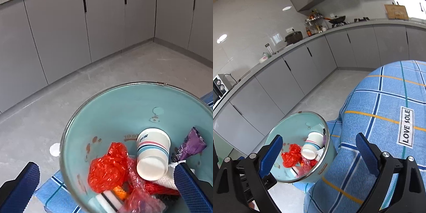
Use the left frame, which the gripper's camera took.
how far away is the red bag at pixel (107, 171) from the camera in this shot -> 24 cm
Camera distance of the teal basin at pixel (119, 104)? -> 28 cm
need distance the teal basin at pixel (119, 104) to the red bag at pixel (107, 171) -> 11 cm
Find the depth of the point at (154, 101). -> 28 cm
how about the point at (121, 152), is it farther than 40 cm from the camera
Answer yes or no. -> No
I need to know: is the point at (95, 14) nearer the camera than the point at (165, 12) is? Answer yes or no. -> Yes
The point at (30, 212): less than 25 cm from camera? Answer yes or no. -> No
